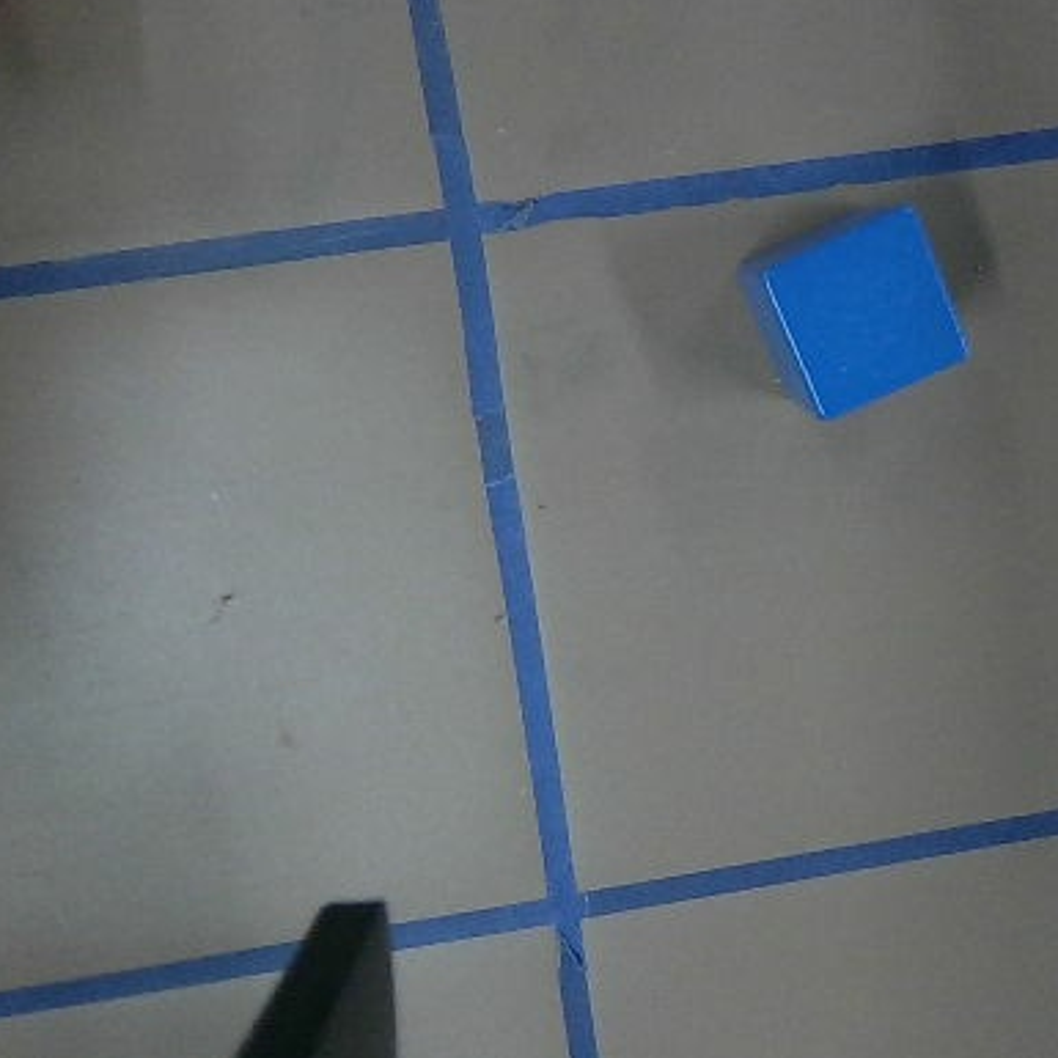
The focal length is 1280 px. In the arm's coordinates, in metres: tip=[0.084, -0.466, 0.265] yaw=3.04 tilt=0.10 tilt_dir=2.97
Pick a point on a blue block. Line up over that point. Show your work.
Blue block: pixel (850, 298)
Going straight down, the gripper lands at: (629, 541)
Gap right in the picture ≈ 0.062 m
Gap up in the picture ≈ 0.079 m
Picture right, in the arm's axes = (cos(yaw), sin(yaw)) = (cos(3.04), sin(3.04)) = (-0.995, 0.101)
Picture up, in the arm's axes = (-sin(yaw), cos(yaw)) = (-0.101, -0.995)
Move = gap right × picture right + gap up × picture up = 0.062 × (-0.995, 0.101) + 0.079 × (-0.101, -0.995) = (-0.070, -0.072) m
New position = tip + move = (0.084, -0.466) + (-0.070, -0.072) = (0.014, -0.538) m
Length of the move = √((-0.070)² + (-0.072)²) = 0.100 m
Lined up before moving (within 0.02 m)? 0.100 ≥ 0.02, so no
